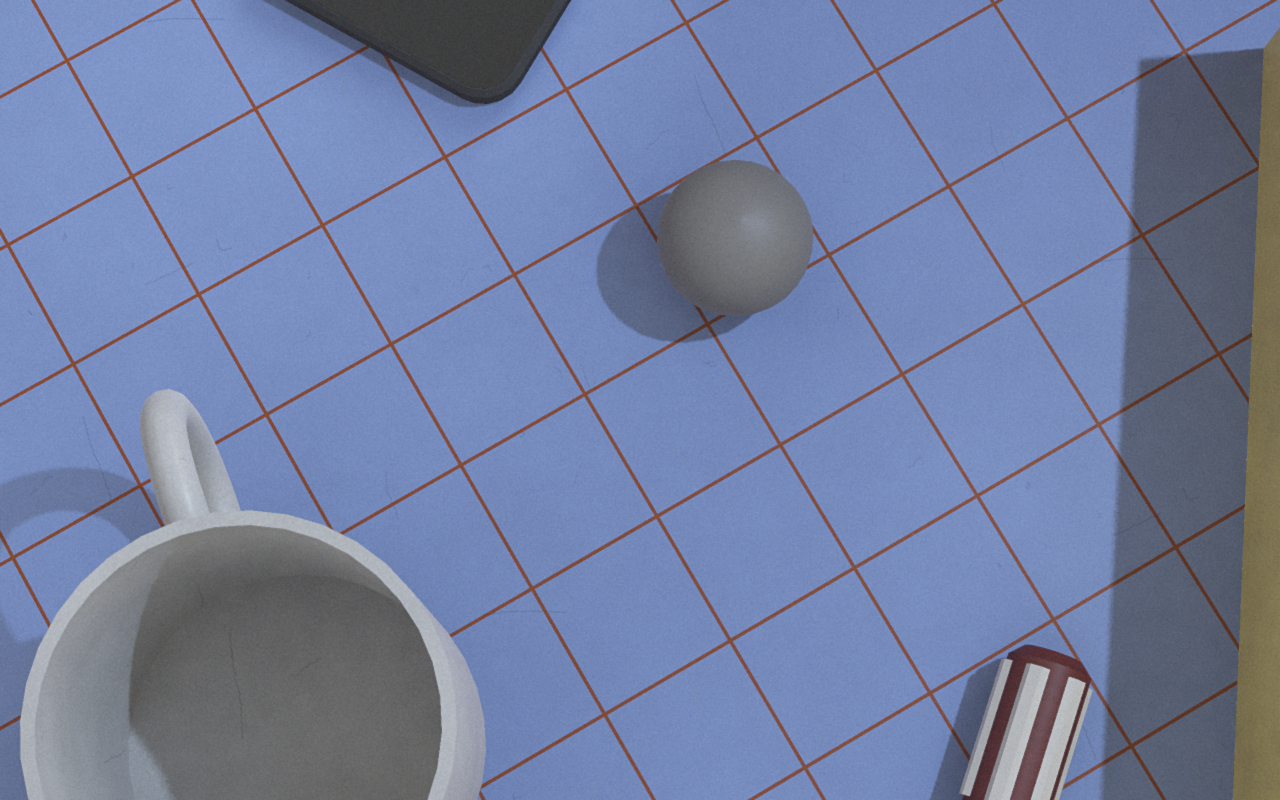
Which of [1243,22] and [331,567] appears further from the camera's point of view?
[1243,22]

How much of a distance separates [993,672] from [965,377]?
0.073 meters

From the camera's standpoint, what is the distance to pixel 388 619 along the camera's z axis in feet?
1.895

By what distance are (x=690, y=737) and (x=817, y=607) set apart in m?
0.044

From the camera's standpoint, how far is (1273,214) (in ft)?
1.914

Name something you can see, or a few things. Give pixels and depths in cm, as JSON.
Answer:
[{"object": "ball", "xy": [735, 238], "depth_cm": 56.1}]

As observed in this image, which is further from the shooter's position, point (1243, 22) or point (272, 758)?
point (1243, 22)

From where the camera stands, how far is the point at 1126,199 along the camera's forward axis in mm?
601

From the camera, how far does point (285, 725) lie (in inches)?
22.55

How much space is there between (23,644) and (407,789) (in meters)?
0.100

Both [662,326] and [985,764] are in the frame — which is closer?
[985,764]

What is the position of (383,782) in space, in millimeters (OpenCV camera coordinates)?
(-61, 91, 570)

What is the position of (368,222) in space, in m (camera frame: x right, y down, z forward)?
(-0.068, -0.044, 0.600)

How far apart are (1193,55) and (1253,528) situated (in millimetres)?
123

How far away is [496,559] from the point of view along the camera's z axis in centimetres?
58.4

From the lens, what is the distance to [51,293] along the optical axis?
596 millimetres

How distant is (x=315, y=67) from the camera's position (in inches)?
23.91

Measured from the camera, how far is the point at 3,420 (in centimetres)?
59.0
